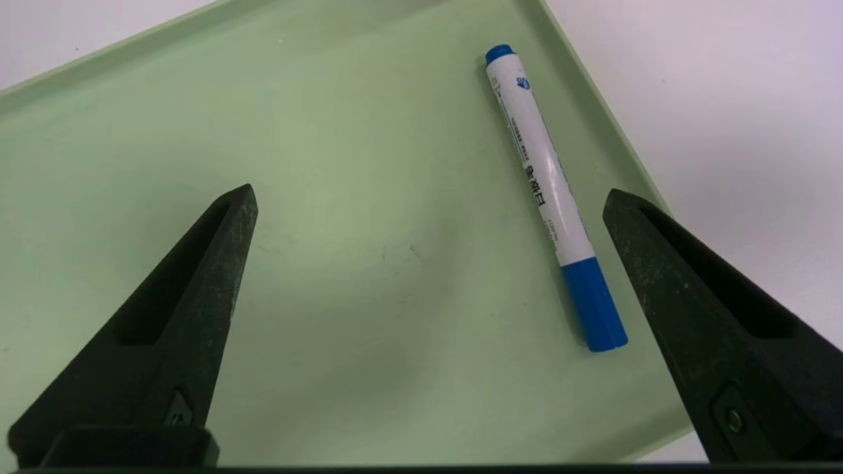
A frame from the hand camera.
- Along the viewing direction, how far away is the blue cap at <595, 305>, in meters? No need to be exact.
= 0.20
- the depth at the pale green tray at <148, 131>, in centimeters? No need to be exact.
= 23
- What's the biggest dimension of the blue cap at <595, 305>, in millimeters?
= 38
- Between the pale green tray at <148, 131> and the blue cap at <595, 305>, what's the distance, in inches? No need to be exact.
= 9
